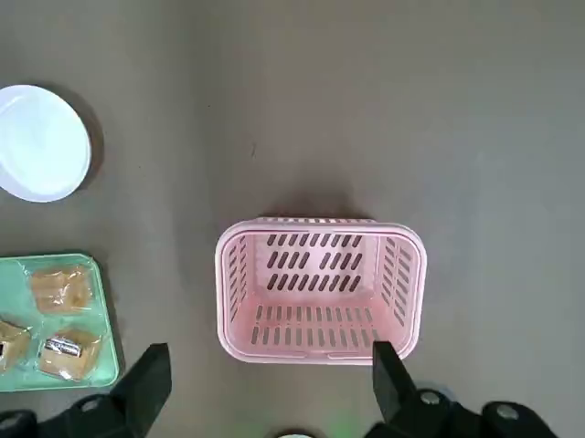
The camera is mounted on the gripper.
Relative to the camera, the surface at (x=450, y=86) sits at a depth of 54.6 centimetres.
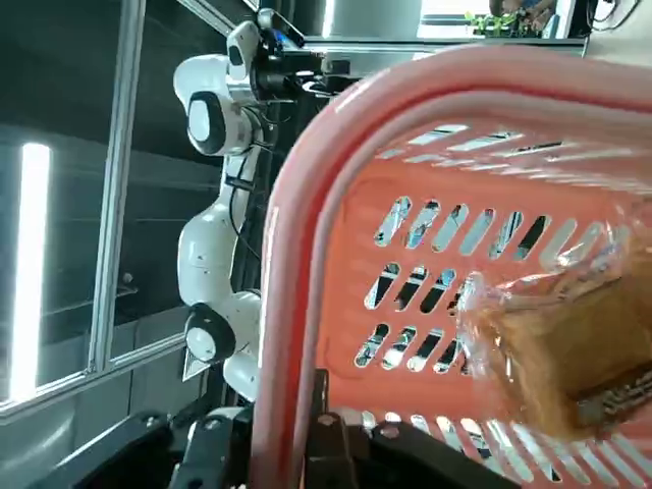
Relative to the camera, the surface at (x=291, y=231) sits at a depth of 9.5 centimetres.
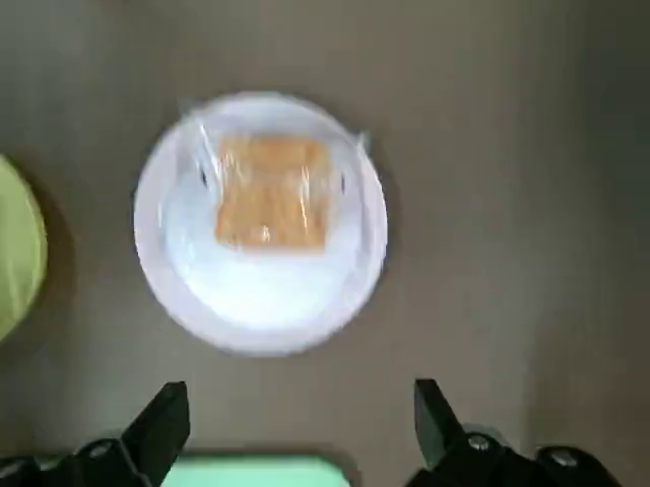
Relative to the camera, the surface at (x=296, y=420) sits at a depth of 31.9 centimetres.
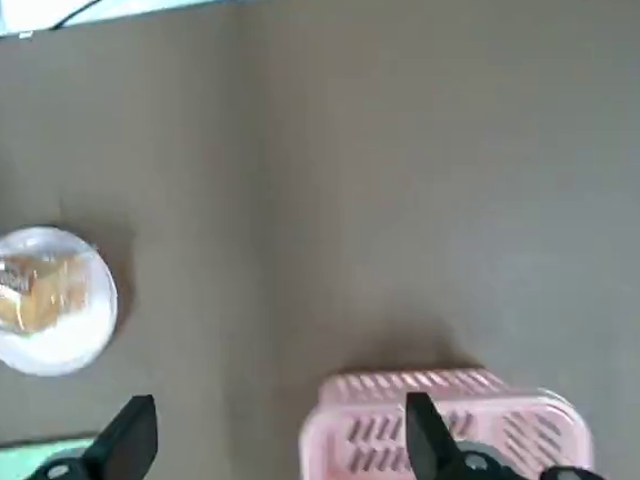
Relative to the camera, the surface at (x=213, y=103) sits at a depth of 53.8 centimetres.
